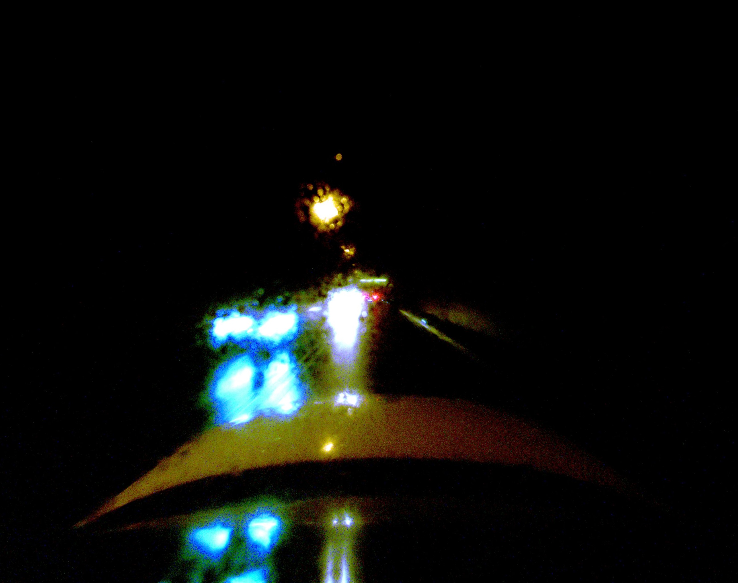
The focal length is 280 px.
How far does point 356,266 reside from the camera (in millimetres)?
76715

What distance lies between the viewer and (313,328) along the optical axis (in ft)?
33.4

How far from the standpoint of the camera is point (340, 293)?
3538 centimetres

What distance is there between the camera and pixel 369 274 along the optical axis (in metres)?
77.1

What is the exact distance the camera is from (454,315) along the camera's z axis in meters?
12.2

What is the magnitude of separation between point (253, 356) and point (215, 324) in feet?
11.4

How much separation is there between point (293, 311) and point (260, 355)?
1848 mm

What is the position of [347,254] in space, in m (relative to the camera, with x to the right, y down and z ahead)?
(-2.38, -3.06, 24.43)

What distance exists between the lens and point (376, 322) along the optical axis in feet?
253

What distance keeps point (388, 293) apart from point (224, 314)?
215 feet

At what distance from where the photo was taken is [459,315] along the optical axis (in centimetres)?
1116

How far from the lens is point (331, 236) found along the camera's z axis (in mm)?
17414

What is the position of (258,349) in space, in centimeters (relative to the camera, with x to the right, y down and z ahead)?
(-400, 203, 951)

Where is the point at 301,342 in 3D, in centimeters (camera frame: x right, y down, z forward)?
(-260, 185, 994)

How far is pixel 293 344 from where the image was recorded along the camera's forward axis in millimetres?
9796

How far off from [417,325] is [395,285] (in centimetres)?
6503
